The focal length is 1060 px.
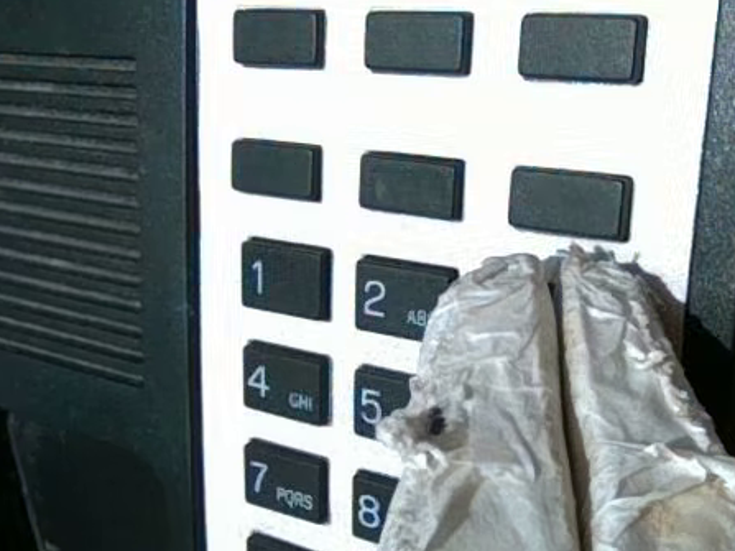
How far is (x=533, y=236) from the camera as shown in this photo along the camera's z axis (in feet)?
0.41

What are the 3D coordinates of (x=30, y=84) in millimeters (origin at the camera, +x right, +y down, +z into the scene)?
(-53, -29, 173)

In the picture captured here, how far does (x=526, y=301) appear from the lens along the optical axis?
0.378 ft

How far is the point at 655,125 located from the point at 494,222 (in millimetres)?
23

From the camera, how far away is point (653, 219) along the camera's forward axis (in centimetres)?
11.7

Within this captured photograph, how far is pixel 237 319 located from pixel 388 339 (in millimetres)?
26

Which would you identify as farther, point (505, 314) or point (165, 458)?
point (165, 458)

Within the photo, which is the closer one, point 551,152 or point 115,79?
point 551,152

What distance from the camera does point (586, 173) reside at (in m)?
0.12

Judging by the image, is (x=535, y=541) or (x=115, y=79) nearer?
(x=535, y=541)

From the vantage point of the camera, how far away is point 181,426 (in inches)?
6.41

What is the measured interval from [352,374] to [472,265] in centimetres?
2.5

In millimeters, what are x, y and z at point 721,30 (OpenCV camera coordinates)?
(37, -26, 110)

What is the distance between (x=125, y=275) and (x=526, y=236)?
0.227 ft

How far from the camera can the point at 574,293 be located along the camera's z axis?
0.379 feet

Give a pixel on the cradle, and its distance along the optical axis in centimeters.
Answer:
(60,250), 17.4 centimeters

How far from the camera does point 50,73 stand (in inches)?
6.67

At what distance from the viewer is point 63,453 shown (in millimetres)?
190
